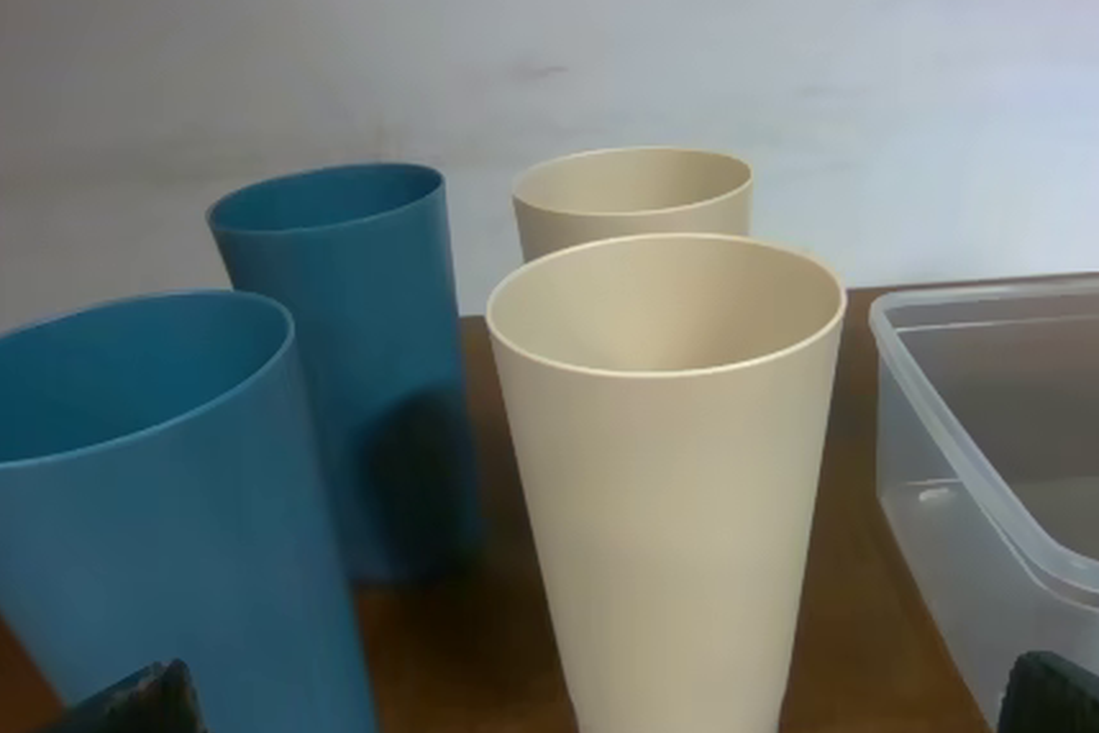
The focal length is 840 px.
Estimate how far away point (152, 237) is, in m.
0.59
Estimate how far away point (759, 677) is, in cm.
24.1
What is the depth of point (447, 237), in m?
0.32
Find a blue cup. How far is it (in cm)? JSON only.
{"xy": [334, 234], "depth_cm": 28.2}
